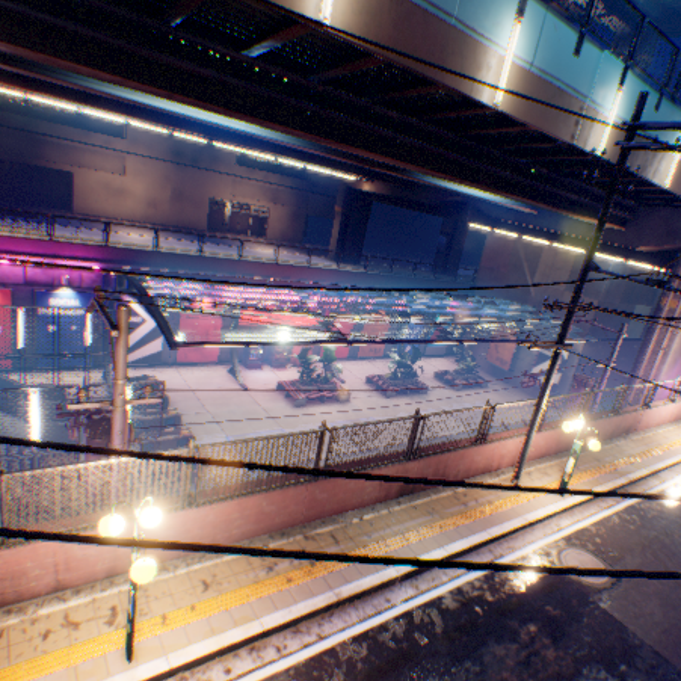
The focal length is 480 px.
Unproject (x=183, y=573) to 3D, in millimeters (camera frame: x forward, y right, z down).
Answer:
(8427, -2610, 3972)

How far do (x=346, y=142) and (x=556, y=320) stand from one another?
2657 cm

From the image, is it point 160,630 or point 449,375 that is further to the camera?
point 449,375

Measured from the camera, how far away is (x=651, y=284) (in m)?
9.90

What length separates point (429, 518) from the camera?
10.8 meters

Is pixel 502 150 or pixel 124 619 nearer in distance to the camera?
pixel 124 619

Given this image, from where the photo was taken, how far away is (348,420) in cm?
2878

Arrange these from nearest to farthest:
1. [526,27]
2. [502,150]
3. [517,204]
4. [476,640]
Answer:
[476,640] < [526,27] < [502,150] < [517,204]

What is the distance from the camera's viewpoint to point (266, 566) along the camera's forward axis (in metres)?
8.78

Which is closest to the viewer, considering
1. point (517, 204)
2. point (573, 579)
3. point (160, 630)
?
point (160, 630)

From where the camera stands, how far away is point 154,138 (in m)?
46.2

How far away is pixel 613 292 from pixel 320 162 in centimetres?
2364

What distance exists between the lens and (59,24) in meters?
9.92

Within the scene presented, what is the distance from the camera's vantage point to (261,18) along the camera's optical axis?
1019 cm

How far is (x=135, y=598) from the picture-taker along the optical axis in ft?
21.3

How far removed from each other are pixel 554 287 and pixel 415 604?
112 feet

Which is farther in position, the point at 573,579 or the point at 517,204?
the point at 517,204

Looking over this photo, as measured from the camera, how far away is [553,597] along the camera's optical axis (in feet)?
30.3

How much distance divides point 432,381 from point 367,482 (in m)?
28.3

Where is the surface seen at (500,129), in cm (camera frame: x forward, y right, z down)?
(1390, 474, -615)

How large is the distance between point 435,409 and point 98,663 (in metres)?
27.6

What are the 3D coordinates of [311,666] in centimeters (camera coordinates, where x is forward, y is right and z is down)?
(725, -40, 497)

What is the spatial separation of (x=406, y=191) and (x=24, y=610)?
114 feet
